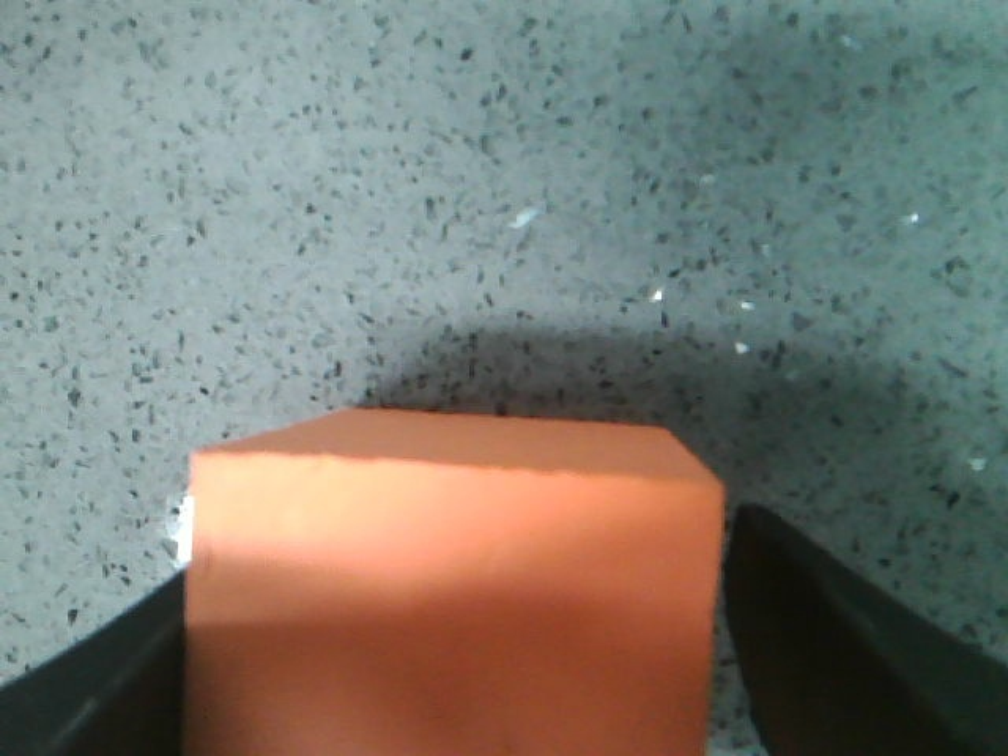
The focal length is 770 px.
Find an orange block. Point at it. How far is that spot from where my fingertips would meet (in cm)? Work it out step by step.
Where the fingertips would meet: pixel (518, 572), depth ~ 11.7 cm
Orange block: pixel (449, 585), depth ~ 8.5 cm
Forward = object depth - fingertip depth = 8.5 - 11.7 = -3.2 cm
Right of the fingertips ~ -0.8 cm
Down from the fingertips ~ -0.7 cm
Distance = sqrt(forward**2 + right**2 + down**2) = sqrt((-3.2)**2 + (-0.8)**2 + (-0.7)**2) = 3.4 cm
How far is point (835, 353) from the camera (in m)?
0.14
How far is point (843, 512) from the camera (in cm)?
13.9
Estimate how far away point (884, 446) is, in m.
0.14
